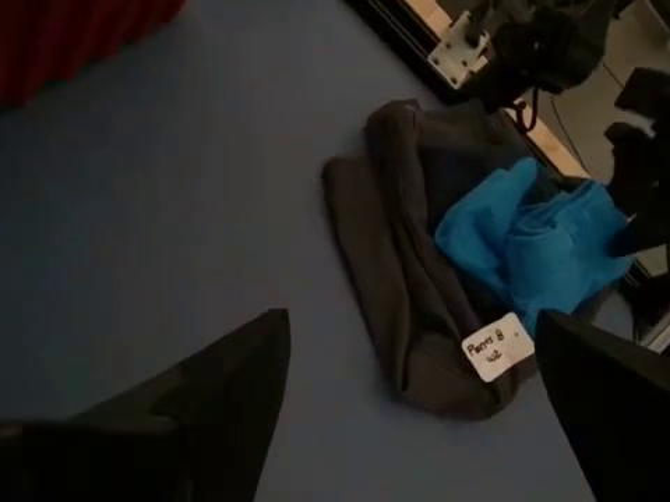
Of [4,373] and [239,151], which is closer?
[4,373]

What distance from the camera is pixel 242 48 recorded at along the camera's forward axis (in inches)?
15.60

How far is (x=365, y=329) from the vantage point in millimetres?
341

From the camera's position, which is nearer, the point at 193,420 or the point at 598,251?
the point at 193,420

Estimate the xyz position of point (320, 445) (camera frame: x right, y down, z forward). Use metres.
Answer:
(-0.009, 0.124, 0.288)

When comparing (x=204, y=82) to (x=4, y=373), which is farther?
(x=204, y=82)

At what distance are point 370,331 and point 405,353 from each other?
1.25 inches

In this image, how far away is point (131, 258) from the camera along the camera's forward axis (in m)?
0.276

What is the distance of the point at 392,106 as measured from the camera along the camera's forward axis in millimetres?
416

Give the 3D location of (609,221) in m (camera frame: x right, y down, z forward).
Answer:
(0.224, -0.025, 0.346)

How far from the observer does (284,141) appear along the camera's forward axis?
14.87 inches

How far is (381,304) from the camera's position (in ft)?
1.135

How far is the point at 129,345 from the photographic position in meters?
0.257

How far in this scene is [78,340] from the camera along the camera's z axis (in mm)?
246

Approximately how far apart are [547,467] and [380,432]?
0.622ft

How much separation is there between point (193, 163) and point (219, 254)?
0.068 m

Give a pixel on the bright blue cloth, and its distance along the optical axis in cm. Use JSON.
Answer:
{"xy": [533, 243], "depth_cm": 32.8}

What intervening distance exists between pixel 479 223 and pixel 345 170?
0.121m
